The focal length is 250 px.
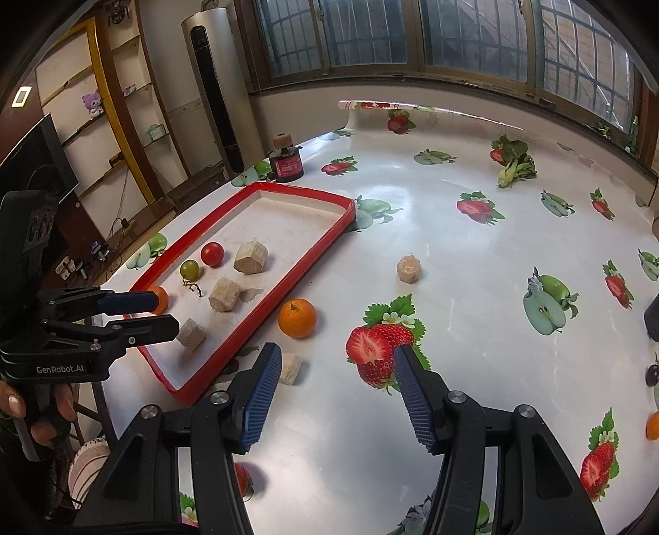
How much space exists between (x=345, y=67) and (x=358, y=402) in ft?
5.992

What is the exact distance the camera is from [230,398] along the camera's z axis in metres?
0.076

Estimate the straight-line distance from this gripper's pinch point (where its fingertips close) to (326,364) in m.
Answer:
0.087

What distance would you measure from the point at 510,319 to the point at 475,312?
40mm

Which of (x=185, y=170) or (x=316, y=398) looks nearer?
(x=316, y=398)

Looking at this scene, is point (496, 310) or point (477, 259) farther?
point (477, 259)

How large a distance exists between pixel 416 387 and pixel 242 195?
0.403 meters

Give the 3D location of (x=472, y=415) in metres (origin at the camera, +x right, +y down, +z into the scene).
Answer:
(0.044, 0.042, 0.064)

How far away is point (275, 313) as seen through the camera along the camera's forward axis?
251 mm

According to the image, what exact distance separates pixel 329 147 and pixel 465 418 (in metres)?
0.597

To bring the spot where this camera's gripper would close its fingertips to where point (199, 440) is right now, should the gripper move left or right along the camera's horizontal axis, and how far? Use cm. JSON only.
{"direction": "left", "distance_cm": 4.0}

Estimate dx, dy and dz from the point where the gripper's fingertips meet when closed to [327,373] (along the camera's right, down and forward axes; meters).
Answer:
(-0.008, 0.039, 0.075)

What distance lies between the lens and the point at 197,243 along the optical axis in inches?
13.60

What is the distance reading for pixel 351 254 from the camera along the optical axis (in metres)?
0.292

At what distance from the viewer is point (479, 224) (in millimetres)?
297

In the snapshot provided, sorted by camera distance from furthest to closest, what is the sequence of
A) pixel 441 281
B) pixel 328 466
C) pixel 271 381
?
pixel 441 281 → pixel 328 466 → pixel 271 381

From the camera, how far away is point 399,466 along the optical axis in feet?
0.476

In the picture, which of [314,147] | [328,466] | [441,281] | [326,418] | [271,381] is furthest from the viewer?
[314,147]

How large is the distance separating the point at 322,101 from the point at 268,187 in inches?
57.82

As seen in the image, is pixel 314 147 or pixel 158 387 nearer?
pixel 158 387

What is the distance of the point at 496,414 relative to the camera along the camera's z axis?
68 mm

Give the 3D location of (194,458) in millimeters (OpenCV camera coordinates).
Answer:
(-38, 47, 47)

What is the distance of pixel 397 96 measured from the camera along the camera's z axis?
1092mm

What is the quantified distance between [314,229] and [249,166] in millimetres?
1911

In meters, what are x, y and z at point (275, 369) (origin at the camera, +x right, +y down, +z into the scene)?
(-0.027, 0.039, 0.109)

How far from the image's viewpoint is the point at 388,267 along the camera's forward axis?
0.270 m

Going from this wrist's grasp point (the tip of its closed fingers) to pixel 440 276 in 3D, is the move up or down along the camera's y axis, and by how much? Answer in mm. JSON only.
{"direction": "up", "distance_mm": 44}
